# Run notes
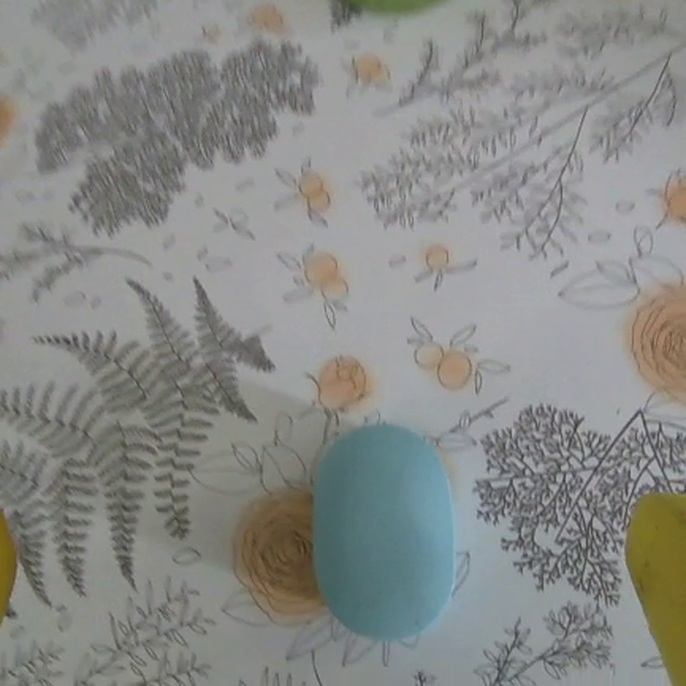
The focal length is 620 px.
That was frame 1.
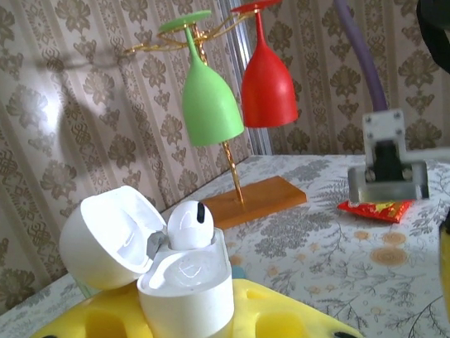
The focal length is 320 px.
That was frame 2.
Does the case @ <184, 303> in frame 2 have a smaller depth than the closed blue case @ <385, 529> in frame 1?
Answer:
Yes
